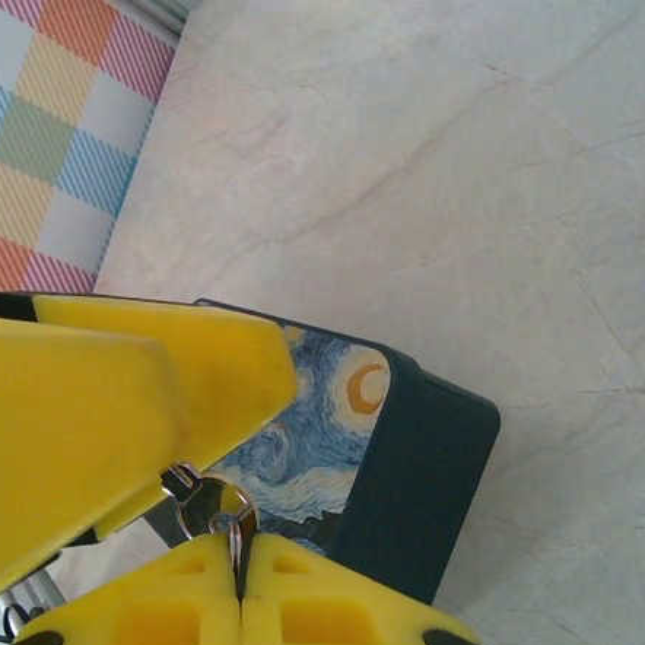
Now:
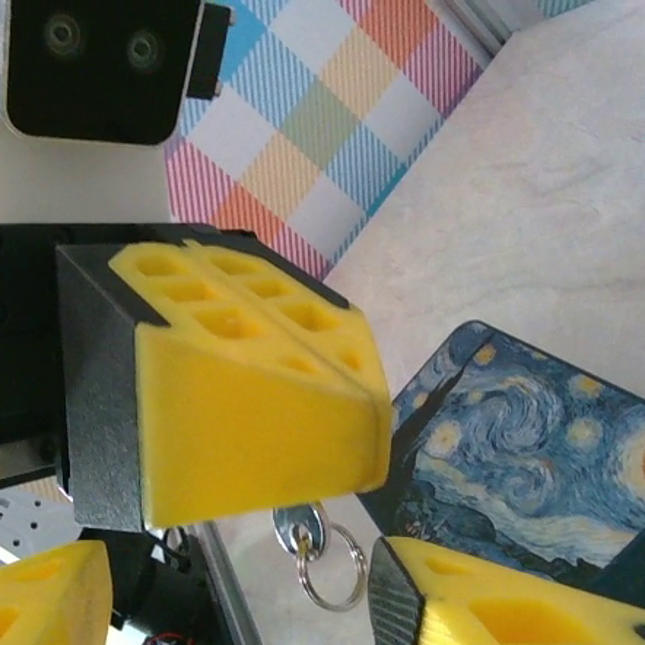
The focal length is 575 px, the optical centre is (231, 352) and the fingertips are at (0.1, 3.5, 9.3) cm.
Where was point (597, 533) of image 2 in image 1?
[330, 480]
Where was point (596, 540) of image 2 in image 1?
[331, 487]
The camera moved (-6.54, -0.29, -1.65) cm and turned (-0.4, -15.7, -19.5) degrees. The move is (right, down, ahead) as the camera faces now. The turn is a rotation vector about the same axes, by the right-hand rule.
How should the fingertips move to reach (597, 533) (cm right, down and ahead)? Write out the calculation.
In image 1: (330, 480)
Lens distortion: small
With the camera's turn undone = (330, 480) rotated by (0.4, 15.7, 19.5) degrees = (447, 541)
Shift in x = 447 - 597 = -150 px
Pixels from centre = 447 - 231 = 216 px
Depth = (focal length * move right - pixels from centre * move ahead) / shift = (575 * (-6.54) - 216 * (-1.65)) / (-150) = (-3760.5 - (-356.4)) / (-150) = -3404.1 / (-150) = 22.7 cm
Right of the camera: about 14.6 cm
Down from the camera: about 7.2 cm
From the fingertips = (right, down, depth) - fingertips = (14.6, 7.2, 22.7) - (0.1, 3.5, 9.3) = (14.5, 3.7, 13.4) cm
If I closed now, would that point be between the fingertips? no
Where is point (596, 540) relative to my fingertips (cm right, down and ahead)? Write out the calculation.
In image 1: (331, 487)
Lens distortion: small
With the camera's turn undone = (331, 487) rotated by (0.4, 15.7, 19.5) degrees = (446, 549)
Shift in x = 446 - 596 = -150 px
Pixels from centre = 446 - 231 = 215 px
Depth = (focal length * move right - pixels from centre * move ahead) / shift = (575 * (-6.54) - 215 * (-1.65)) / (-150) = (-3760.5 - (-354.75)) / (-150) = -3405.75 / (-150) = 22.7 cm
Right of the camera: about 14.6 cm
Down from the camera: about 7.5 cm
From the fingertips = (right, down, depth) - fingertips = (14.6, 7.5, 22.7) - (0.1, 3.5, 9.3) = (14.5, 4.0, 13.4) cm
If I closed now, would that point be between the fingertips? no
